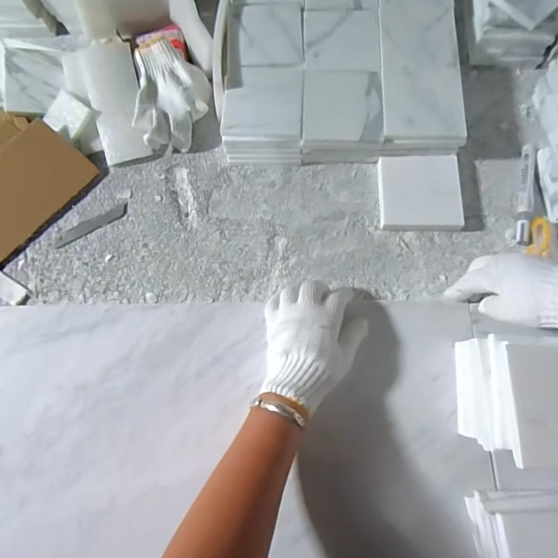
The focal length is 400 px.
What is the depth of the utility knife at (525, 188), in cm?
52.3
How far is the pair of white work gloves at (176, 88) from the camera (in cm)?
56.1
